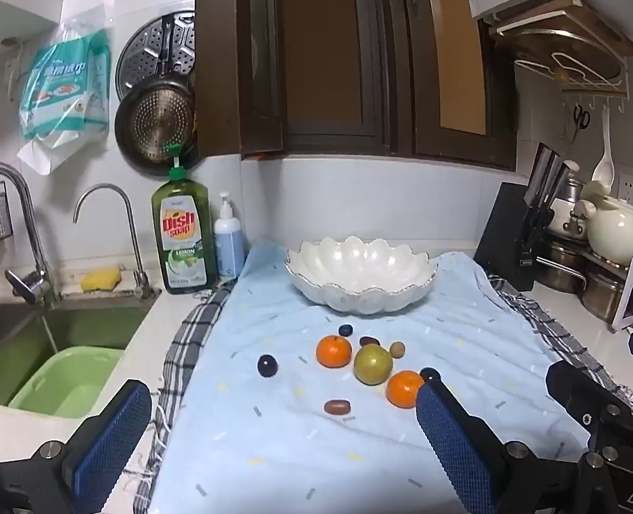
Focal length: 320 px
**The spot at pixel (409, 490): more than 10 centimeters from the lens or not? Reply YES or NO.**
YES

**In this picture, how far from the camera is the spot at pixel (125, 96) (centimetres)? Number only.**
53.9

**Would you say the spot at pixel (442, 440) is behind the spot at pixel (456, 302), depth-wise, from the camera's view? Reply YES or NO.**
NO

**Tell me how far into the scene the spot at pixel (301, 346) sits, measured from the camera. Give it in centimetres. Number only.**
43.9

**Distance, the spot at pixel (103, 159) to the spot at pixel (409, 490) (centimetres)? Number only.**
79.8

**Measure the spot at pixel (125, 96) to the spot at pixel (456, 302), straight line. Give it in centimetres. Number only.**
79.9

